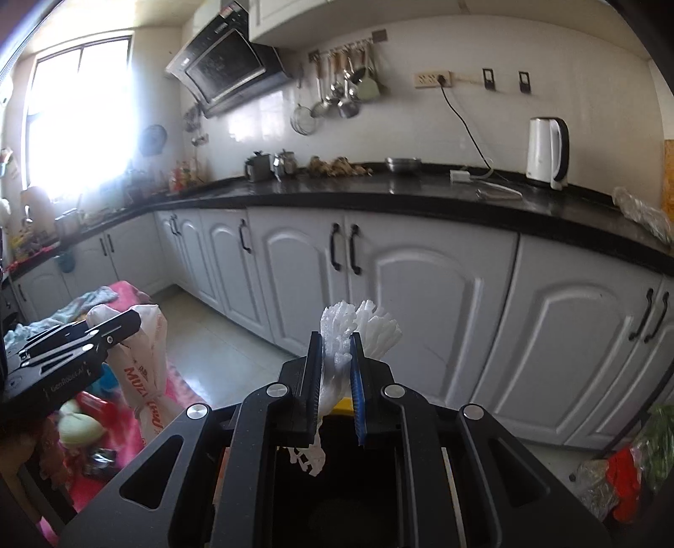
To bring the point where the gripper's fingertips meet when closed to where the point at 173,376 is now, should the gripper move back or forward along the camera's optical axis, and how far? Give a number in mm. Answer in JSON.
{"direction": "forward", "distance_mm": 213}

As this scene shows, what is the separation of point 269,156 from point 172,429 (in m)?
1.522

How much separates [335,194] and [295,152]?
89.6 centimetres

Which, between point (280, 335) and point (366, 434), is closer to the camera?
point (366, 434)

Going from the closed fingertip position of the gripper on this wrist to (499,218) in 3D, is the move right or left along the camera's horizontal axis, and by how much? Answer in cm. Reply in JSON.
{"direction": "right", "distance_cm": 29.1}

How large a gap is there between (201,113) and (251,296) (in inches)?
69.13

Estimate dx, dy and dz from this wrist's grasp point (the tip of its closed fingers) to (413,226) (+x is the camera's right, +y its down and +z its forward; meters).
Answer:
(0.161, -0.141, 0.383)

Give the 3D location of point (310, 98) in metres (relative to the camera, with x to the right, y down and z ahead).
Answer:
(-0.123, -0.906, 1.084)

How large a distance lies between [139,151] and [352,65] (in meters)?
1.978

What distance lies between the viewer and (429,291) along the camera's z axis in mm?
551

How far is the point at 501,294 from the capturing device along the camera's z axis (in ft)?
1.473

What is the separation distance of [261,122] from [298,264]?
3.661 ft

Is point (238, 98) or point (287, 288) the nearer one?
point (287, 288)

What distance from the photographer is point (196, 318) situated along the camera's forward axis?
1465 mm

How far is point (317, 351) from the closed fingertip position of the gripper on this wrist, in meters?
0.026

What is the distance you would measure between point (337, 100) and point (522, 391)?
1325 millimetres

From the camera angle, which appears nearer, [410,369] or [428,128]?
[410,369]

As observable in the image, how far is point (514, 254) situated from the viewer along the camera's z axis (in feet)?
1.323

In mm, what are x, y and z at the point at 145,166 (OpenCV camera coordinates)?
(-1692, -987, 1692)

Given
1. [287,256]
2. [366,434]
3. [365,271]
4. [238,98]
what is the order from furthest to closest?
1. [238,98]
2. [287,256]
3. [365,271]
4. [366,434]

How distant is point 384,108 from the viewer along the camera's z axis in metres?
0.921

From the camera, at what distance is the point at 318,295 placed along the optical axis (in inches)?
30.79

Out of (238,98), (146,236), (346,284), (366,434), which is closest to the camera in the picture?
(366,434)

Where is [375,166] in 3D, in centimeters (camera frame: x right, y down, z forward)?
(17.7, -47.7, 103.4)

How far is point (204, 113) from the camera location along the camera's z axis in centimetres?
146.6

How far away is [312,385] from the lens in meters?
0.083

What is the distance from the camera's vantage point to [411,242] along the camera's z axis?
530 millimetres
